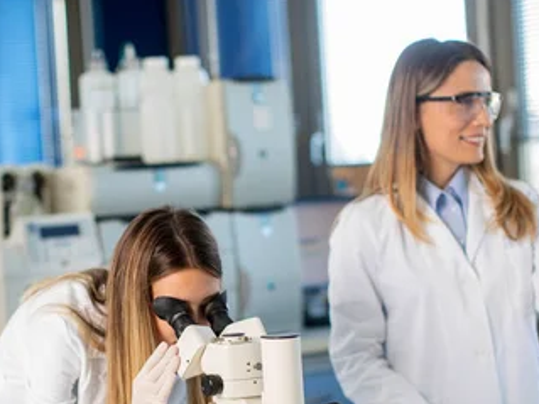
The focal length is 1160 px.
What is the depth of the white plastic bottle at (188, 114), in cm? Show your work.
Edges: (189, 55), (195, 161)
Real size: about 34.4 cm
Size in the image = sqrt((195 - 189)^2 + (161 - 55)^2) = 106 px
Depth = focal length * real size / size in the image = 1160 * 34.4 / 106 = 376.5 cm
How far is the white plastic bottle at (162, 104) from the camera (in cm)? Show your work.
Edges: (156, 56), (161, 164)
Real size: about 34.3 cm
Size in the image = sqrt((161 - 156)^2 + (164 - 56)^2) = 108 px
Depth = focal length * real size / size in the image = 1160 * 34.3 / 108 = 368.4 cm
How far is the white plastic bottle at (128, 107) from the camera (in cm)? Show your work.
Edges: (128, 42), (128, 158)
Real size: about 37.0 cm
Size in the image = 158 - 42 = 116 px
Depth = focal length * real size / size in the image = 1160 * 37.0 / 116 = 370.0 cm
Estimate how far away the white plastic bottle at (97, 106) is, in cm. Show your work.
Edges: (95, 49), (100, 162)
Real size: about 35.8 cm
Size in the image = sqrt((100 - 95)^2 + (162 - 49)^2) = 113 px
Depth = focal length * real size / size in the image = 1160 * 35.8 / 113 = 367.5 cm
